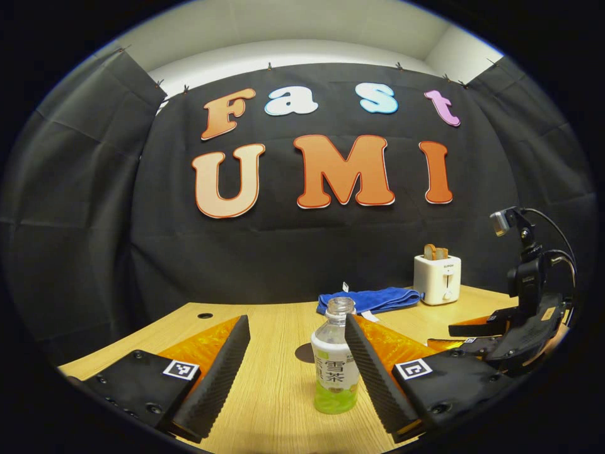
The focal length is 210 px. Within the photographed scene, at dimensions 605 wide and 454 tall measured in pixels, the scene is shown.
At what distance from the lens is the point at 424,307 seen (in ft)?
1.758

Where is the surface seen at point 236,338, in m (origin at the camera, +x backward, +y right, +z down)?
(-0.109, -0.043, 0.084)

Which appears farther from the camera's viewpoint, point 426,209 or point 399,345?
point 426,209

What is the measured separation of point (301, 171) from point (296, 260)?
36.7 cm

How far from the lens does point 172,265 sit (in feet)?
2.308

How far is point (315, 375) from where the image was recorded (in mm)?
279

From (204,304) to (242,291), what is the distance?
193 millimetres

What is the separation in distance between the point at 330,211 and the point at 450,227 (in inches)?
21.76

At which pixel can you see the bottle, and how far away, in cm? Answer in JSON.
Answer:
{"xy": [336, 369], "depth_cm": 16.1}

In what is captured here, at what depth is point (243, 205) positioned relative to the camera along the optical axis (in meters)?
0.714

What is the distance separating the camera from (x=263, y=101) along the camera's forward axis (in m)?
0.790

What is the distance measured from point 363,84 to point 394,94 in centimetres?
17.2

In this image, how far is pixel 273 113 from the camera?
773mm

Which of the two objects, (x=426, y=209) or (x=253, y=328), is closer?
(x=253, y=328)

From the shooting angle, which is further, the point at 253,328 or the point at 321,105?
the point at 321,105

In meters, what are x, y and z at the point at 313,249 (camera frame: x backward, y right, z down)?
(-0.716, 0.040, 0.091)

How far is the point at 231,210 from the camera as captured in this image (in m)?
0.715

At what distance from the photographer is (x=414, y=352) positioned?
76 mm

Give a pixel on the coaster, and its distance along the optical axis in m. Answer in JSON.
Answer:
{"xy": [304, 353], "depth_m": 0.367}
